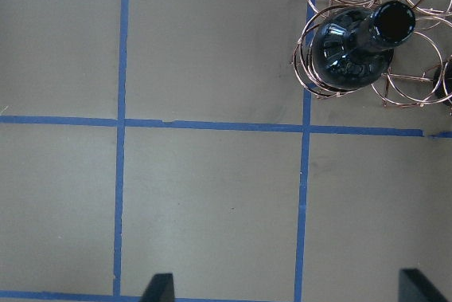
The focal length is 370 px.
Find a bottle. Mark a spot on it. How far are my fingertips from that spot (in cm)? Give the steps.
Where the fingertips would meet: pixel (283, 276), depth ≈ 16.0 cm
Bottle: pixel (354, 41), depth ≈ 28.6 cm
Ahead = object depth - fingertip depth = 28.6 - 16.0 = 12.6 cm
Right of the fingertips ≈ 6.4 cm
Down from the fingertips ≈ -13.6 cm
Total distance = √(ahead² + right² + down²) = √(12.6² + 6.4² + (-13.6)²) = 19.6 cm
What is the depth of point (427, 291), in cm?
12.4
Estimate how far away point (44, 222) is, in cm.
49.4
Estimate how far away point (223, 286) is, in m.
0.497
